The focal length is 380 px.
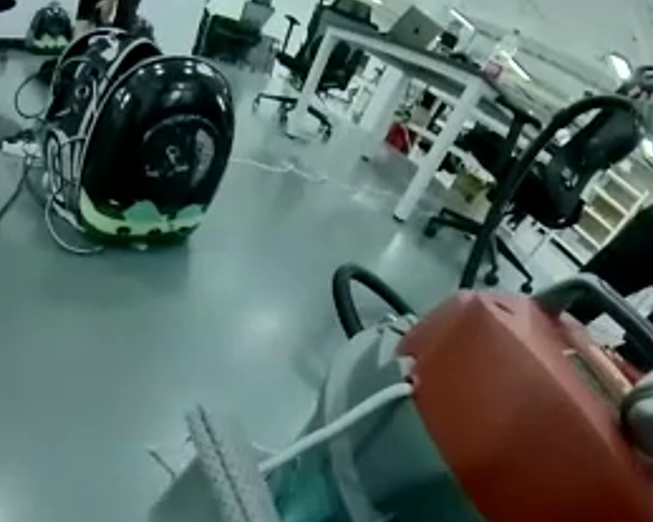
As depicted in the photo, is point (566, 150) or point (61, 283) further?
point (566, 150)

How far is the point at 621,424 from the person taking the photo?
5.16 inches

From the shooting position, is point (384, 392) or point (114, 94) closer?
point (384, 392)

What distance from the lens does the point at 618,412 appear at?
0.137m

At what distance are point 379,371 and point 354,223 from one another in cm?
139.5

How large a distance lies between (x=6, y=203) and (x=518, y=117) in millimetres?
1824

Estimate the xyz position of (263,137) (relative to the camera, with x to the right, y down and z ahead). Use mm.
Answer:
(-343, -715, 2256)

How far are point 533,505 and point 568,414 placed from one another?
0.039 m

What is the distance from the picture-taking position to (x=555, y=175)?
1.618 m

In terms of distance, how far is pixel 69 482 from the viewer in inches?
13.60

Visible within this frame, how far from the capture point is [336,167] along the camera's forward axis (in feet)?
7.563

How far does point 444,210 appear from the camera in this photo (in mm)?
2185

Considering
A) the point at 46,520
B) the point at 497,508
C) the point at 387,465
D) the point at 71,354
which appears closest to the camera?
the point at 497,508

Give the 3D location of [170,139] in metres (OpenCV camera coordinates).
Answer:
(-0.277, -0.236, 0.697)

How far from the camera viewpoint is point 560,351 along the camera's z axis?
16.9 centimetres

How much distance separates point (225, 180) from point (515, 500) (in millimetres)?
1420

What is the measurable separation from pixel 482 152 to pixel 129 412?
1.821m

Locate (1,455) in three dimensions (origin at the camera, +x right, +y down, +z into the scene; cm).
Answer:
(-41.3, 21.3, 33.3)

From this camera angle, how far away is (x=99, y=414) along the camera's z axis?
1.466 feet

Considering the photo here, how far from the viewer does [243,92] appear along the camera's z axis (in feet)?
11.573

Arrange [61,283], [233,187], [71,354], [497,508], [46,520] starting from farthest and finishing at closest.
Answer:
1. [233,187]
2. [61,283]
3. [71,354]
4. [46,520]
5. [497,508]

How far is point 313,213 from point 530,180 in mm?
979
